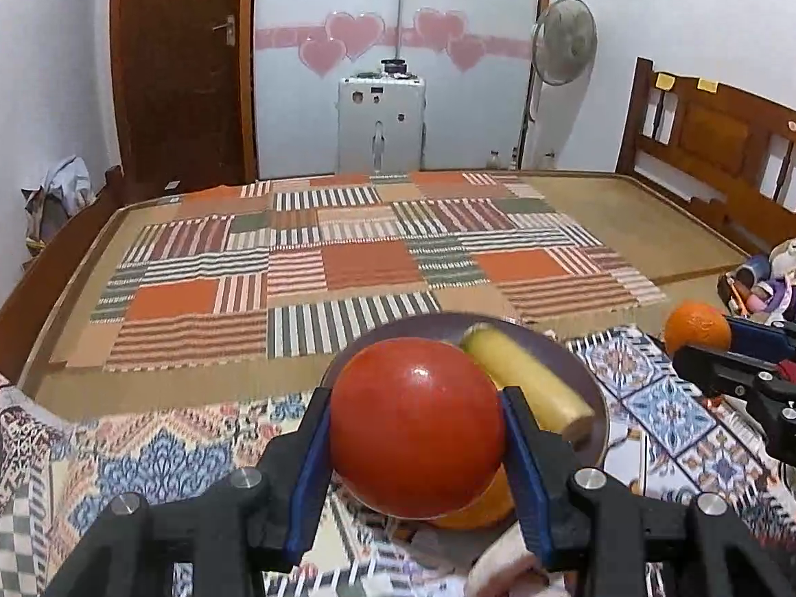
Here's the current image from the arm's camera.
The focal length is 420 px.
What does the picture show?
A gripper holds a shiny red tomato over a bowl in a bedroom, with a patchwork cover on the bed and a silver suitcase by a wardrobe with pink hearts.
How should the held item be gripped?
Gently, to avoid bruising it
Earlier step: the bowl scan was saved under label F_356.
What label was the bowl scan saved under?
F_356
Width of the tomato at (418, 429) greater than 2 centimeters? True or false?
True.
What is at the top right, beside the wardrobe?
A standing fan
